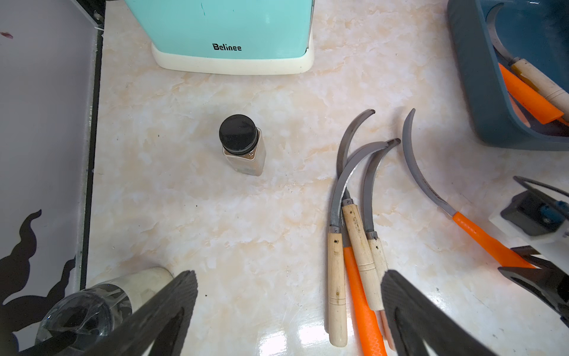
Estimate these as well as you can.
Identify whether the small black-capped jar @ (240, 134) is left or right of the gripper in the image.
To bring the tool in line with the small black-capped jar @ (240, 134), nudge it left.
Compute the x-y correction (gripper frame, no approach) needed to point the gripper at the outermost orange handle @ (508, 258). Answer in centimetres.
To line the gripper up with the outermost orange handle @ (508, 258) in its own frame, it should move 30.2cm right and 13.5cm down.
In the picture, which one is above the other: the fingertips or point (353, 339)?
In the picture, the fingertips are above point (353, 339).
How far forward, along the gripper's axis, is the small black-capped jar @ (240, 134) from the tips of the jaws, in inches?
The approach depth from the fingertips to the small black-capped jar @ (240, 134) is about 6.0in.
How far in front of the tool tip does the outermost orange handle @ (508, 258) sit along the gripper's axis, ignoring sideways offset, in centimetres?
Measured along the approach axis, the fingertips are short of the outermost orange handle @ (508, 258) by 12.8cm.
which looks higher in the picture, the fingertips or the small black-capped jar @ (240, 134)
The small black-capped jar @ (240, 134) is higher in the picture.
